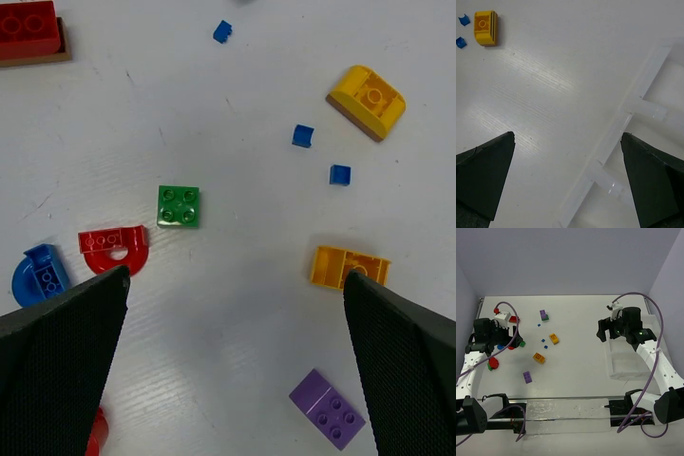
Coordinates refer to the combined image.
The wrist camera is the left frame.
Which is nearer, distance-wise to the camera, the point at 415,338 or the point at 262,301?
the point at 415,338

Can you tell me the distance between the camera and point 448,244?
13.05 inches

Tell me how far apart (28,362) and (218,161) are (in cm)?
25.2

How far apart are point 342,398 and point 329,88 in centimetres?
26.8

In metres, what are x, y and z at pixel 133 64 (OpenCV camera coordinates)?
(-0.080, -0.139, 0.320)

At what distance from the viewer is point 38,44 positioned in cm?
28.6

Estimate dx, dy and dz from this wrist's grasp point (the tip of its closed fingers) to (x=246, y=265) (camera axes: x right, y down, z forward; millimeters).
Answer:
(13, 13, 164)

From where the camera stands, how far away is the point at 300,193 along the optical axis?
1.060ft

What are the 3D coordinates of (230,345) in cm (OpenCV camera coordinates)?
(0.2, 9.8, 30.6)

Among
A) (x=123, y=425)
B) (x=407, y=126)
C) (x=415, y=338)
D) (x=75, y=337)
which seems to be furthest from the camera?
(x=407, y=126)

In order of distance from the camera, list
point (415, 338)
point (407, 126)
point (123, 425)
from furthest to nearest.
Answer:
point (407, 126) > point (123, 425) > point (415, 338)

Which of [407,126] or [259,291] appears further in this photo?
[407,126]

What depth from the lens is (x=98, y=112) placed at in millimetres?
314

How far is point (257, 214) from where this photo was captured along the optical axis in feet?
1.04

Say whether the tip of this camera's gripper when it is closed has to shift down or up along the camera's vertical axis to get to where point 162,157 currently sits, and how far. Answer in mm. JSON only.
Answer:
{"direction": "up", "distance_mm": 78}

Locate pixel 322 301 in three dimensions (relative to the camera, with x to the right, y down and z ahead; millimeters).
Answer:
(82, 64, 316)

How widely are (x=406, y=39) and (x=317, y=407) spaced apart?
345 mm

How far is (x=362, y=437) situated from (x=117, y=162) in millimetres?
312

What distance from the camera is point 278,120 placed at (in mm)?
327

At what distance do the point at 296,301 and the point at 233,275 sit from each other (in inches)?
2.33

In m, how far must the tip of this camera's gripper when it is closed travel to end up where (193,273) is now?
0.16

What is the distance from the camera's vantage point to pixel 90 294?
4.64 inches

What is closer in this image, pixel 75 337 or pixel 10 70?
pixel 75 337

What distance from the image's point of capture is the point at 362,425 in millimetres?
298

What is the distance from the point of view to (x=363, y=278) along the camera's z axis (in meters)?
0.13

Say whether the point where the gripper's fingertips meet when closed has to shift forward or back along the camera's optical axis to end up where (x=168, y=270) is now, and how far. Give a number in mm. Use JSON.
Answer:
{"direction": "forward", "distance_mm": 158}

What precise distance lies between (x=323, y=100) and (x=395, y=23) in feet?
0.36
